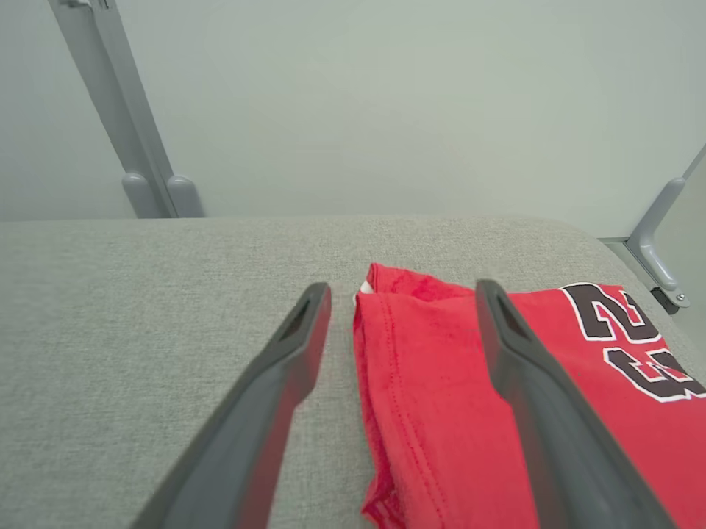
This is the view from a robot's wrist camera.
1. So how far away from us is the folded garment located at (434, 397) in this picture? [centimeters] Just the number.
17.5
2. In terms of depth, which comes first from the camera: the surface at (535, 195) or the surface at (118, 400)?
surface at (118, 400)
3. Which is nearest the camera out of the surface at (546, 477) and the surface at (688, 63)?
surface at (546, 477)
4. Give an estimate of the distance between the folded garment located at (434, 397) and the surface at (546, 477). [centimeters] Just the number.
11.8
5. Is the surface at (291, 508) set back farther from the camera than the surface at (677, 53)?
No
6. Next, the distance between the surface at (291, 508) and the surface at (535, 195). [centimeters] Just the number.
66.4
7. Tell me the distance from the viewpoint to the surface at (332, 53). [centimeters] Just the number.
47.7
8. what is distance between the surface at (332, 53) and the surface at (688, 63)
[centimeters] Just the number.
55.4
